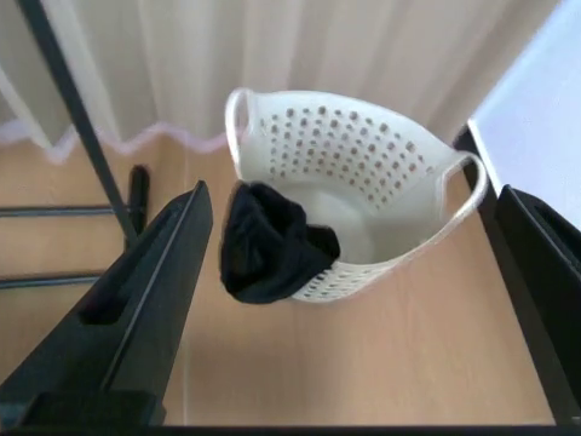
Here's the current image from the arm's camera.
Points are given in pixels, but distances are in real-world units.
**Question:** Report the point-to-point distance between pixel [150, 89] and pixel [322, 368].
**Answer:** Just about 74cm.

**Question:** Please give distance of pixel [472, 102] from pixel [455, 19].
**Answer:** That's roughly 28cm.

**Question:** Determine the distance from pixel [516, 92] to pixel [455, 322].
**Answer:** Close to 58cm.

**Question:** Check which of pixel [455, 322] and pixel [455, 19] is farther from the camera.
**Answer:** Pixel [455, 322] is deeper.

